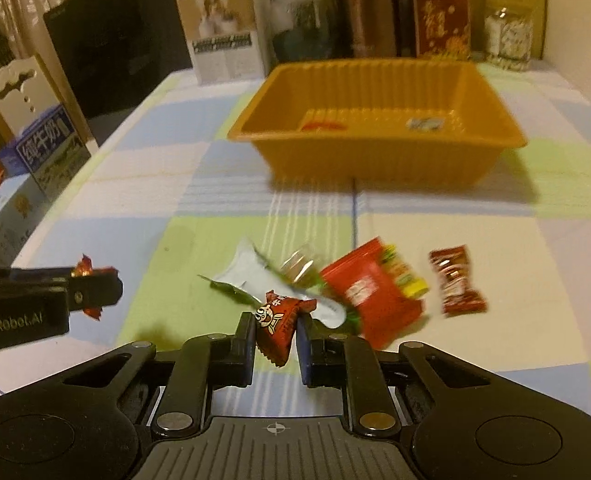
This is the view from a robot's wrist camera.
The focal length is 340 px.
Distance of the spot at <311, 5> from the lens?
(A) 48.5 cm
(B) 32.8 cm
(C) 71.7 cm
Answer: A
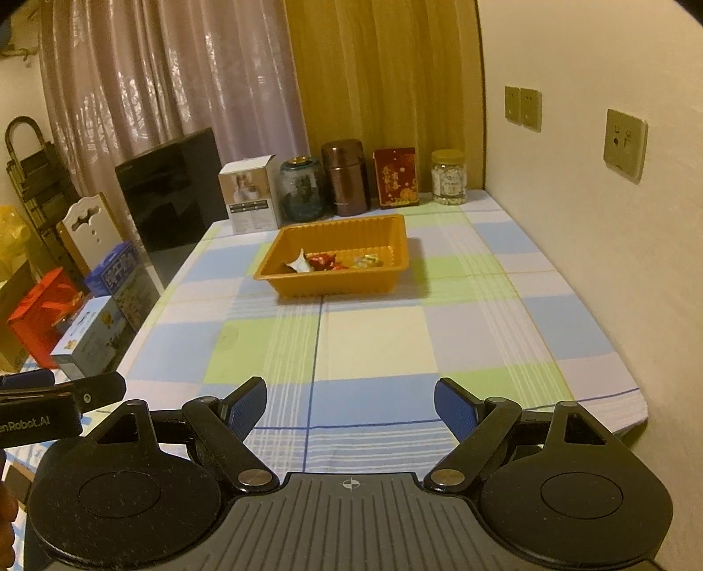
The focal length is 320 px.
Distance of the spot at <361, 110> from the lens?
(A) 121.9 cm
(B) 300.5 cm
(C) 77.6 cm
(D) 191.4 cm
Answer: C
